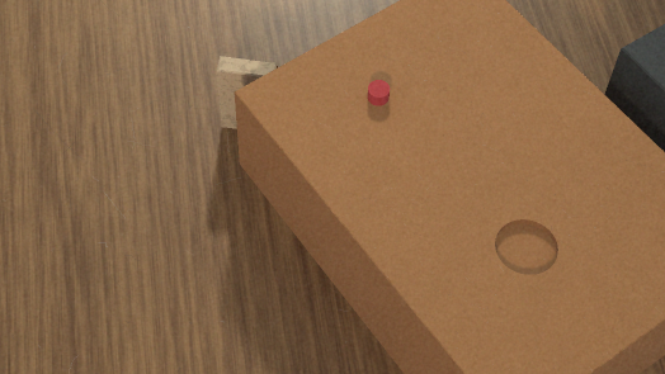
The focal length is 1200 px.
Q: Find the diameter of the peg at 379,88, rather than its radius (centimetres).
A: 1.1
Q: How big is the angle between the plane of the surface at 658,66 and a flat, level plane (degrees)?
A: 0
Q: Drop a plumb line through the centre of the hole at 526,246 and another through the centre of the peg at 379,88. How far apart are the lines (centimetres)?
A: 10.6
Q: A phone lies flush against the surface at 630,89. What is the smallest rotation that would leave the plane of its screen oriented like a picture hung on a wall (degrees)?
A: 0
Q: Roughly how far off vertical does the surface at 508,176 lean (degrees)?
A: 90
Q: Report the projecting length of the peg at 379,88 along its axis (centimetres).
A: 0.7
